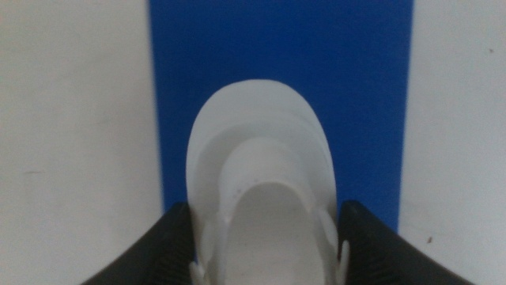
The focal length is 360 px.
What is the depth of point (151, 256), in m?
0.086
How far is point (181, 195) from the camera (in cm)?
15.7
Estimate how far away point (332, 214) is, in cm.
16.1
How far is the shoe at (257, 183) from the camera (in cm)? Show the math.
Real size ~ 6.4 cm
Opposite edges: (186, 187), (335, 180)
Apparent size = sqrt((335 - 186)**2 + (187 - 180)**2) = 149 px
Distance = focal length * real size / apparent size = 360 * 6.4 / 149 = 15.5 cm
